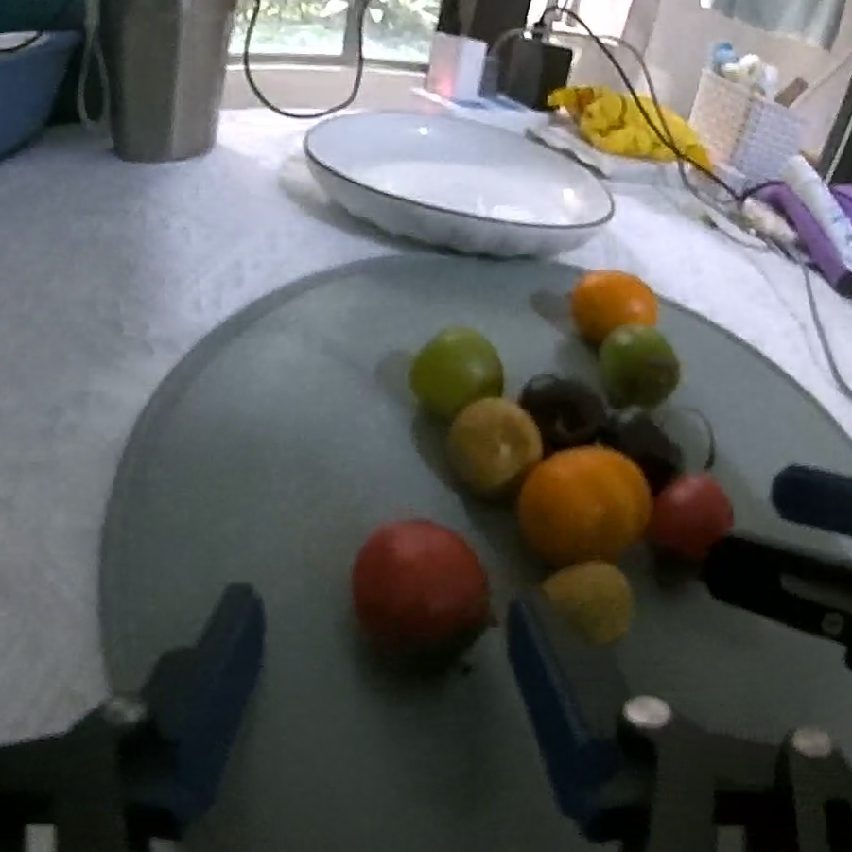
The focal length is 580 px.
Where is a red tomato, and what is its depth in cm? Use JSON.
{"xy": [419, 584], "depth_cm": 11.3}
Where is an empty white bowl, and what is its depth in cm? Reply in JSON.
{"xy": [461, 182], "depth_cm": 32.2}
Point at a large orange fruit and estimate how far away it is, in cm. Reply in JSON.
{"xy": [582, 506], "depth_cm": 13.2}
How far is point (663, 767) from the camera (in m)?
0.063
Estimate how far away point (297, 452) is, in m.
0.164
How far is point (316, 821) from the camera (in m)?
0.100
